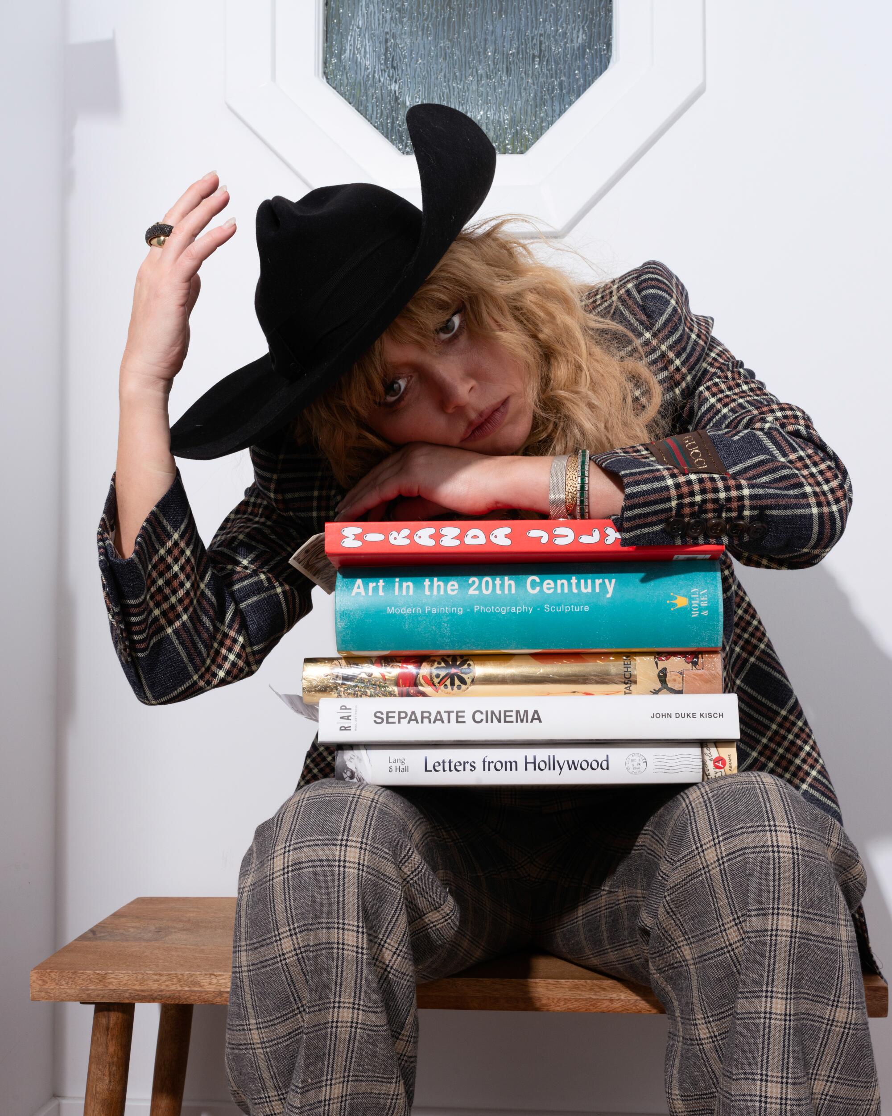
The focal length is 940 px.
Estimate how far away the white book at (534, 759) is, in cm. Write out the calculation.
Edge pixels: (334, 766), (736, 761)
True size ≈ 31.0 cm
Size in pixels = √((736 − 334)² + (766 − 761)²) = 402 px
Distance = focal length × true size / size in pixels = 940 × 31.0 / 402 = 72.5 cm
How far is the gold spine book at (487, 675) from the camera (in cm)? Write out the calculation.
Edge pixels: (303, 680), (721, 672)
True size ≈ 33.1 cm
Size in pixels = √((721 − 303)² + (680 − 672)²) = 418 px
Distance = focal length × true size / size in pixels = 940 × 33.1 / 418 = 74.4 cm
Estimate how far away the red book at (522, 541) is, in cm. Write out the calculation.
Edge pixels: (324, 552), (724, 544)
True size ≈ 30.9 cm
Size in pixels = √((724 − 324)² + (552 − 544)²) = 400 px
Distance = focal length × true size / size in pixels = 940 × 30.9 / 400 = 72.6 cm
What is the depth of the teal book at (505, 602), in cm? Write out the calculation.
Edge pixels: (334, 611), (722, 604)
True size ≈ 30.3 cm
Size in pixels = √((722 − 334)² + (611 − 604)²) = 388 px
Distance = focal length × true size / size in pixels = 940 × 30.3 / 388 = 73.4 cm
